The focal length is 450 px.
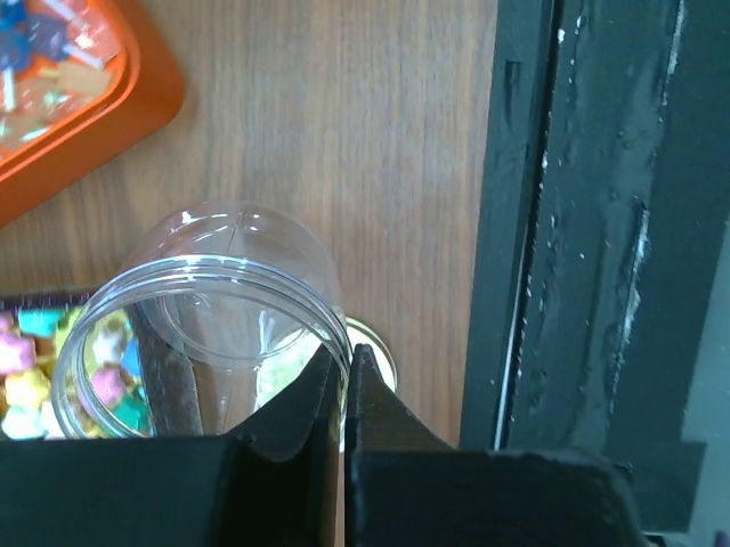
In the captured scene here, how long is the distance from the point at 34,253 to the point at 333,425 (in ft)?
0.837

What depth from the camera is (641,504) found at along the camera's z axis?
29.1 centimetres

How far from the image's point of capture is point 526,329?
0.887 feet

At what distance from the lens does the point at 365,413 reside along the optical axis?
86 mm

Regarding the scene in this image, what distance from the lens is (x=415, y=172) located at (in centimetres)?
25.2

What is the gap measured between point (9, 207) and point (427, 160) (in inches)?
8.83

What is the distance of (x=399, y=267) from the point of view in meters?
0.262

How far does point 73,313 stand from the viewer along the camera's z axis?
248 mm

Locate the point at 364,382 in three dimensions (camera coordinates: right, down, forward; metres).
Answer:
(-0.002, 0.024, 0.103)

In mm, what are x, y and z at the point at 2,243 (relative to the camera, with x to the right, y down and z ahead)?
(-212, -19, 252)

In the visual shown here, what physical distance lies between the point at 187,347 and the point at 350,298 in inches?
4.70

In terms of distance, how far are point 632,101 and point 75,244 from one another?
12.79 inches

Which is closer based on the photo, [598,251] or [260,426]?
[260,426]

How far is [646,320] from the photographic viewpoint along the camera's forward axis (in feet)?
0.876

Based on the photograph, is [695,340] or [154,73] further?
[695,340]

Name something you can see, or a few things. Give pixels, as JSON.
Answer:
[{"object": "clear jar", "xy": [228, 285]}]

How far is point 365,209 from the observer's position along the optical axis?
0.837 feet
